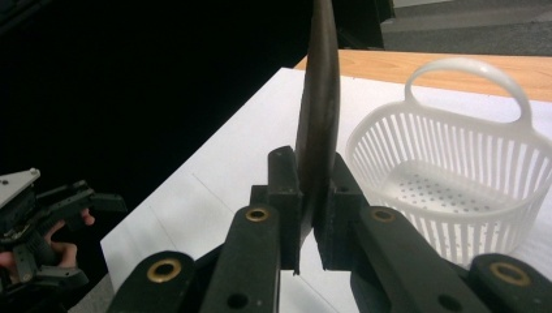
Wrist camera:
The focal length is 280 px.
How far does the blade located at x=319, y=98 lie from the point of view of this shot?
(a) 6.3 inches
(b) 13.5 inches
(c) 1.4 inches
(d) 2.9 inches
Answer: d
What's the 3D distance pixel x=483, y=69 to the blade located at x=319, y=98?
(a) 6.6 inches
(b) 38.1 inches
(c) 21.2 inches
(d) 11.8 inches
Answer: a
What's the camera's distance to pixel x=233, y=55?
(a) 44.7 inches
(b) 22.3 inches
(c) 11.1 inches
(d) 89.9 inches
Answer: a
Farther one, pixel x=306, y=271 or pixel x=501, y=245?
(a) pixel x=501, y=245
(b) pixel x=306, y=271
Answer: b
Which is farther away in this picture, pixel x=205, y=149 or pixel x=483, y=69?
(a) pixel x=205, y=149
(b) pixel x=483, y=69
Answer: a
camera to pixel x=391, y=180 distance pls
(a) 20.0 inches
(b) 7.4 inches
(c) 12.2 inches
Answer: c
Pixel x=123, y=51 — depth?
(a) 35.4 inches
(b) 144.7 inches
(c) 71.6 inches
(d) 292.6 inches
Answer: a
